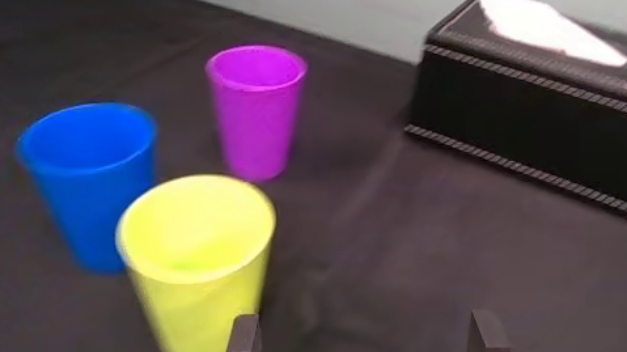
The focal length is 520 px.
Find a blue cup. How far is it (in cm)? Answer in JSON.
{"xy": [88, 181], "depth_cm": 24.5}
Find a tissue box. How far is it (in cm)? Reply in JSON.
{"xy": [563, 123], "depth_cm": 36.8}
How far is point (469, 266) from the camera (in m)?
0.330
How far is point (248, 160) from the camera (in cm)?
36.5
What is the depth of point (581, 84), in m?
0.348
